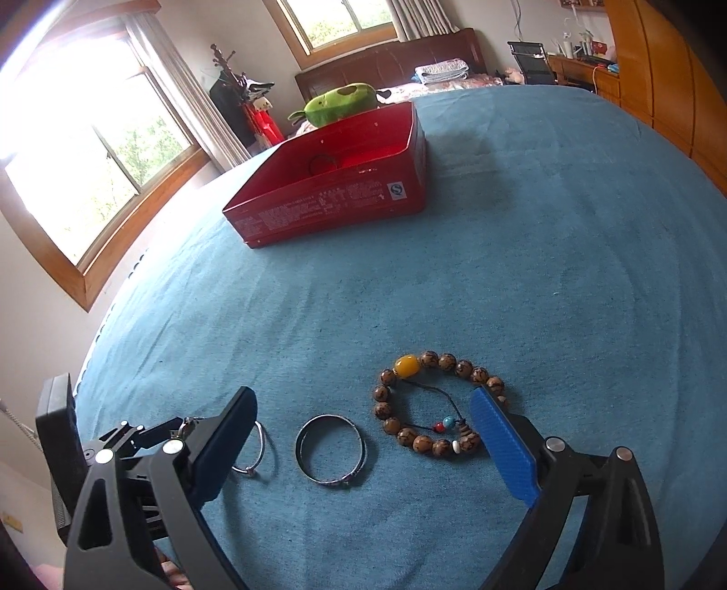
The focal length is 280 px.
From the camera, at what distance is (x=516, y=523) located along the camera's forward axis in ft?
0.33

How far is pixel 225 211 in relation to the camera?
0.31 meters

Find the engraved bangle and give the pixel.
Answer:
(331, 449)

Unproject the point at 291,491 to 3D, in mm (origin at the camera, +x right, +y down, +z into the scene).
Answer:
(-48, 122, 155)

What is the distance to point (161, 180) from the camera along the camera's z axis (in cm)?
139.9

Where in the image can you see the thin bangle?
(255, 449)

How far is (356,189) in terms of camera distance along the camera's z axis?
259 mm

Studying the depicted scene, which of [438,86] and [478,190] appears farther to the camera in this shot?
[438,86]

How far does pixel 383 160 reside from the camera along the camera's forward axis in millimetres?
229

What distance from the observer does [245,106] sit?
1.79m

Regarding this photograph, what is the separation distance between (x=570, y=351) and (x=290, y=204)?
0.966 feet

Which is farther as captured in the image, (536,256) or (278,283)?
(278,283)

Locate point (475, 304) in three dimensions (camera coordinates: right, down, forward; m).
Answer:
(0.080, -0.004, 0.186)

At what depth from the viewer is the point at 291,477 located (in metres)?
0.16

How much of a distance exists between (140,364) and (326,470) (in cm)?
35.5

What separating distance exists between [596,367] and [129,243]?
186.9 cm

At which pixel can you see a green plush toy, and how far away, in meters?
(341,105), 0.521 meters

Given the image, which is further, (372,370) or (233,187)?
(233,187)

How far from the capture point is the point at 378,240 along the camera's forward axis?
0.27 m

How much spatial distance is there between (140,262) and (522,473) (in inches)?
37.53
